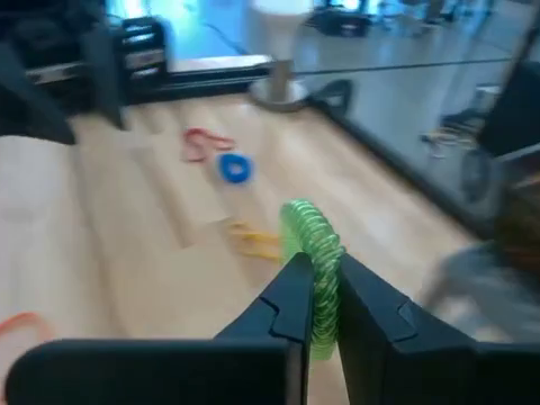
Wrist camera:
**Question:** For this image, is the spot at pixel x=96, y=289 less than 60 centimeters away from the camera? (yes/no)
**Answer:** yes

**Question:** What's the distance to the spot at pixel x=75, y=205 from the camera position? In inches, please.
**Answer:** It's roughly 16.0 inches from the lens.

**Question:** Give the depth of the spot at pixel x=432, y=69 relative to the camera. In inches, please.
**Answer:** 138.5 inches.

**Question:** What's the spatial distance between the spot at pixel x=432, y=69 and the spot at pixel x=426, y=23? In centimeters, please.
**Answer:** Best guess: 103.0 centimeters.

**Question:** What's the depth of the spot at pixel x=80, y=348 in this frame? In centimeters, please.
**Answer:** The depth is 3.6 centimeters.

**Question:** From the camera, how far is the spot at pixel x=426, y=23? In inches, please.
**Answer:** It's roughly 163.4 inches from the lens.

